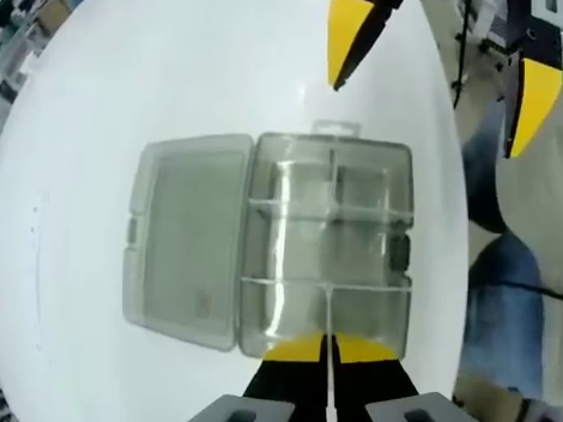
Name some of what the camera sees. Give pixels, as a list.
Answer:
- white bench (86, 102)

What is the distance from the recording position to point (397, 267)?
16.9cm

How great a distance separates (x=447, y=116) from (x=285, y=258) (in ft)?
0.74

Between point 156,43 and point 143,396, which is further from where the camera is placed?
point 156,43

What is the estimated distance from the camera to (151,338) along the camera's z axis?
21.0cm

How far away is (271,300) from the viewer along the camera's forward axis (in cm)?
20.5

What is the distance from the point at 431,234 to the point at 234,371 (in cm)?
22.0

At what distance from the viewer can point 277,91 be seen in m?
0.25

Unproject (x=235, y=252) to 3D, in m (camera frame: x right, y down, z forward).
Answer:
(-0.038, 0.032, 0.201)

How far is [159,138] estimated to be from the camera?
252 millimetres

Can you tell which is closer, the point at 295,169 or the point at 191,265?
the point at 191,265

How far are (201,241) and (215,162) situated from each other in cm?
6.9

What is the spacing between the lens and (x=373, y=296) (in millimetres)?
195

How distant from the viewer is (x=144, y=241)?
214mm

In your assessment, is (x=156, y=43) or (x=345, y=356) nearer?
(x=345, y=356)

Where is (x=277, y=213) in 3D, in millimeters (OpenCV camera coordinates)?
(-4, 2, 218)

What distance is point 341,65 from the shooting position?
0.10 metres

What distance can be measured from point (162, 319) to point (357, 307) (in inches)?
6.62
